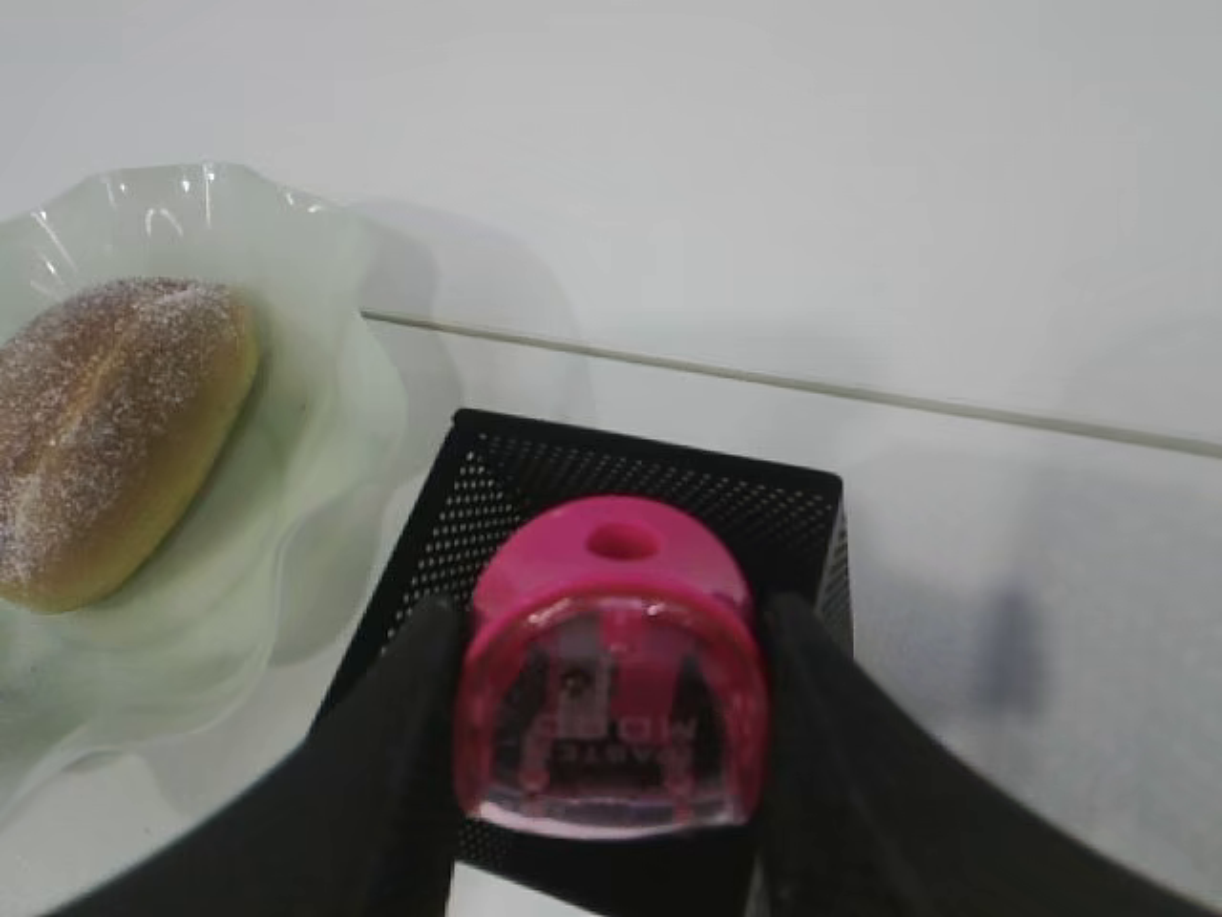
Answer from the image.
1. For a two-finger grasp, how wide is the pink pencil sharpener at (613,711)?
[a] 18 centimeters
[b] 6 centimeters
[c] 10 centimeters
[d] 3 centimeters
[d]
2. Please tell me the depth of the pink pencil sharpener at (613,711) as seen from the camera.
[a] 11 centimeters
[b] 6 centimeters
[a]
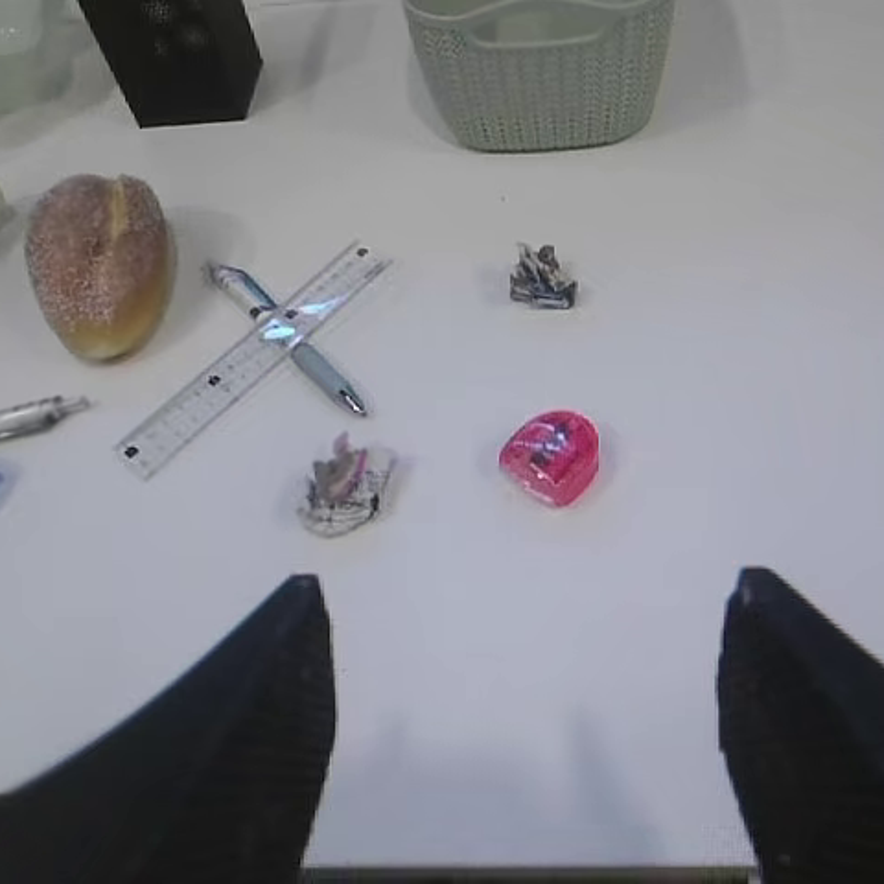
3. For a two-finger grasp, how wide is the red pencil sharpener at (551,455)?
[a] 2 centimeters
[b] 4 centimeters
[b]
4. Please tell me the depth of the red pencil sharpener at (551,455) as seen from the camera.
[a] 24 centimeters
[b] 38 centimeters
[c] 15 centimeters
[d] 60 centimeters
[b]
